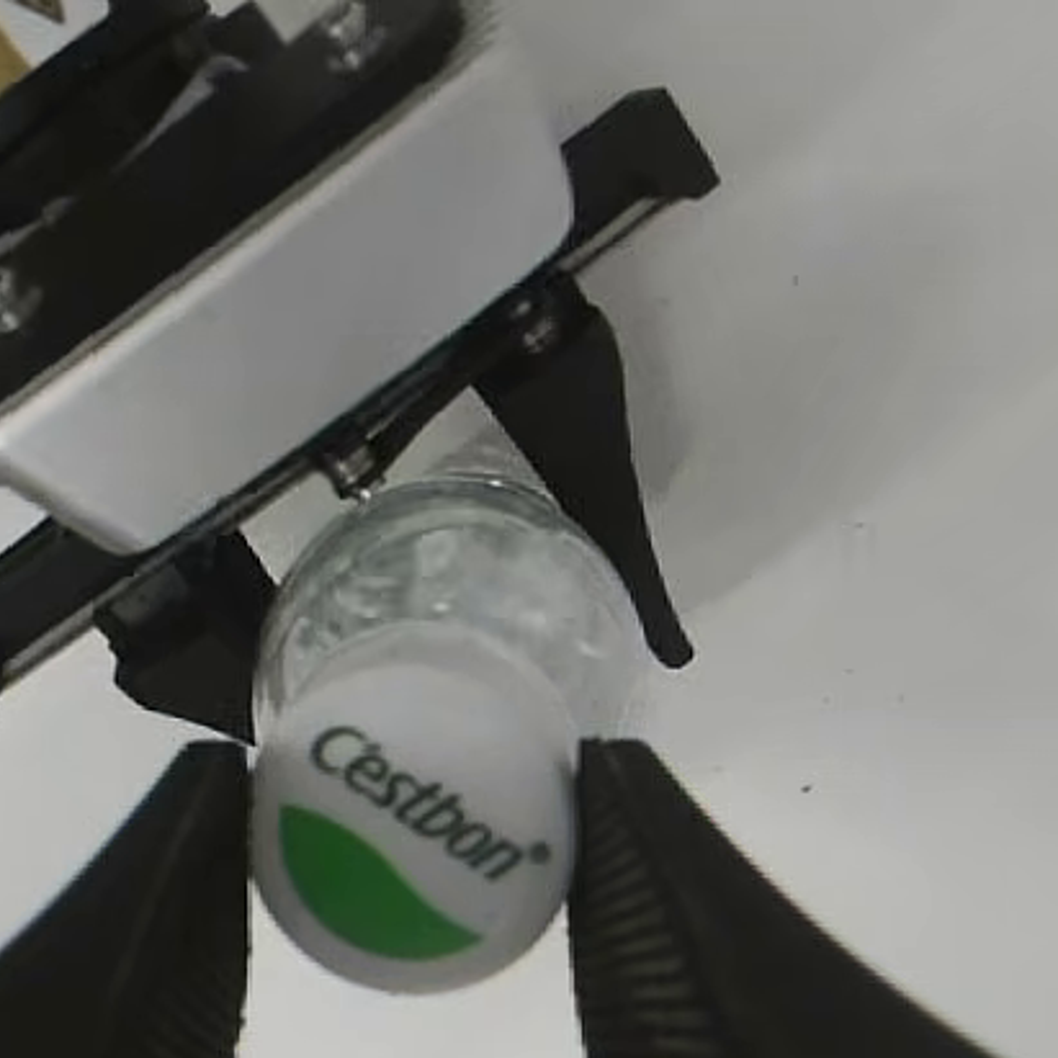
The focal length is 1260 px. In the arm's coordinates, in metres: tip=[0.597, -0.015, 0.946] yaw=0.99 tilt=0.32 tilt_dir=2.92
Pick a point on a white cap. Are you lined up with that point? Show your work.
White cap: at (410, 825)
Where the gripper would land: (416, 835)
Error right in the image ≈ 0.000 m
Error up in the image ≈ 0.006 m
Image right, in the arm's axes = (cos(yaw), sin(yaw)) = (cos(0.99), sin(0.99)) = (0.549, 0.836)
Image up, in the arm's axes = (-sin(yaw), cos(yaw)) = (-0.836, 0.549)
Move = error right × image right + error up × image up = 0.000 × (0.549, 0.836) + 0.006 × (-0.836, 0.549) = (-0.005, 0.003) m
Target = tip + move = (0.597, -0.015) + (-0.005, 0.003) = (0.592, -0.012) m
Length of the move = √((-0.005)² + 0.003²) = 0.006 m
Lined up (within 0.02 m)? 0.006 < 0.02, so yes
